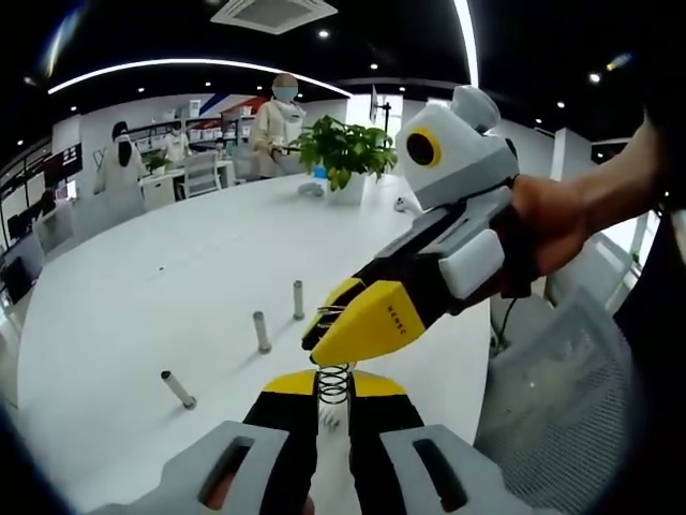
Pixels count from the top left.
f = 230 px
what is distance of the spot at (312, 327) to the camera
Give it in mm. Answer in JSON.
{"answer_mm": 115}
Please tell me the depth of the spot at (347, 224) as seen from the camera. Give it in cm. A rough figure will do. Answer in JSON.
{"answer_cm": 64}
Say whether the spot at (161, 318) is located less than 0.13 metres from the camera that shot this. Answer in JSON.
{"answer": false}
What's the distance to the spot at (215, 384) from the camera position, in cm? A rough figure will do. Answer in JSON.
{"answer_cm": 20}
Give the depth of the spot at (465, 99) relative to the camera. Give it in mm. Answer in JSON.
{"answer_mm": 97}
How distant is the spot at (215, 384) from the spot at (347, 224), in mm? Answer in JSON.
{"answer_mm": 535}
